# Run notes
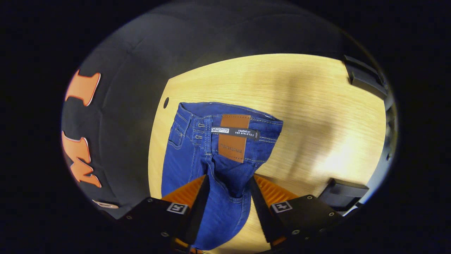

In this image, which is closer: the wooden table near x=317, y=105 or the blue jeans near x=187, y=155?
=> The wooden table is closest.
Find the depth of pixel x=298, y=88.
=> Depth: 125 millimeters.
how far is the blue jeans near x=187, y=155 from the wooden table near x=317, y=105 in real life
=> 262 millimeters or so.
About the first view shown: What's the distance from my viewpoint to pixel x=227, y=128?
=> Close to 140 millimeters.
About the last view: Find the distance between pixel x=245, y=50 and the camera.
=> Maybe 531 millimeters.
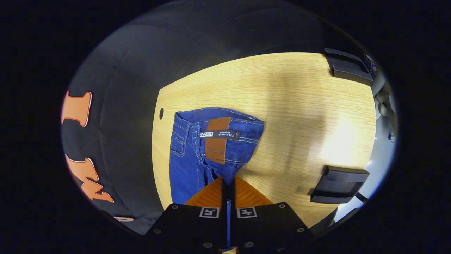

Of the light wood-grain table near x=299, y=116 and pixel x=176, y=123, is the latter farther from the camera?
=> Yep.
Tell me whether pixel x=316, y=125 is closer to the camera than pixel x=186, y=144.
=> Yep.
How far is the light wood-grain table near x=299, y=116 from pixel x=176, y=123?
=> Estimated: 311 millimeters.
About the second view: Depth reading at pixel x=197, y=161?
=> About 234 millimeters.
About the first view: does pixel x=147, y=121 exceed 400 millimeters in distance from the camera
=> Yep.
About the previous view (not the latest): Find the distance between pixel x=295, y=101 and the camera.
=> Depth: 129 millimeters.
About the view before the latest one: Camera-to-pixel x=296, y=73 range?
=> The depth is 126 millimeters.
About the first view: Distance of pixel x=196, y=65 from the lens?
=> 563 millimeters or so.
